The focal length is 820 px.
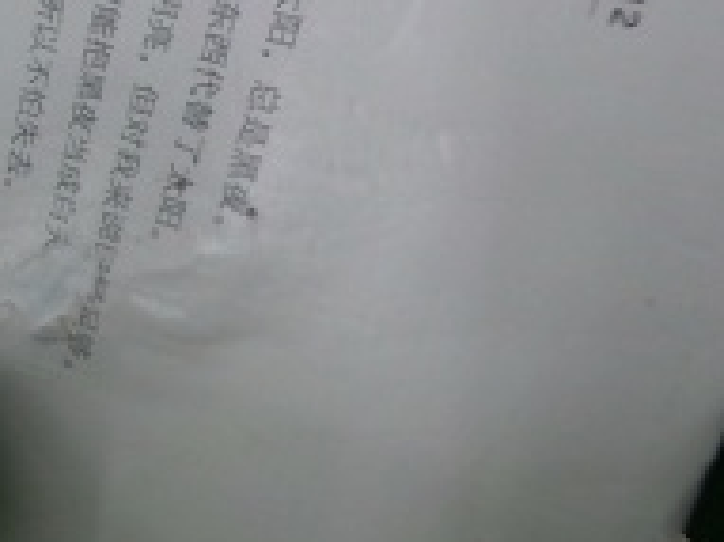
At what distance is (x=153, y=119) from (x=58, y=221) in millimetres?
17

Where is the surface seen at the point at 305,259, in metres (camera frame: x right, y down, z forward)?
(-0.006, -0.001, 0.087)

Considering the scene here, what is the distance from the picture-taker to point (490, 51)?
84mm

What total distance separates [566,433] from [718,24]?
0.041m

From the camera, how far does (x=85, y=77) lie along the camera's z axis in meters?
0.091

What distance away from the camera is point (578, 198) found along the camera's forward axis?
84mm

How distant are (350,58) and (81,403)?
0.049m

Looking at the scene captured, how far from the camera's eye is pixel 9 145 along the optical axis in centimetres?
9.3

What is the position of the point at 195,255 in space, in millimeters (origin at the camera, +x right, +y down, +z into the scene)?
(-18, -2, 88)

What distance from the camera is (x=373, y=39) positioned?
86 mm

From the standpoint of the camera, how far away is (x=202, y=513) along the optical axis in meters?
0.090

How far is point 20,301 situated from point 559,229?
0.194 feet

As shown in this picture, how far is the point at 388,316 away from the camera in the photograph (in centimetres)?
8.6

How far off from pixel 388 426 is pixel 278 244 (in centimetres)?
2.2

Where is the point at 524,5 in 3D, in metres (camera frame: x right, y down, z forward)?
(0.015, -0.026, 0.084)

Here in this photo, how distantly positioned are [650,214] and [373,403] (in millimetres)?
32

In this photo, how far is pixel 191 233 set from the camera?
0.290 ft

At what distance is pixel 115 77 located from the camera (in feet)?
0.296
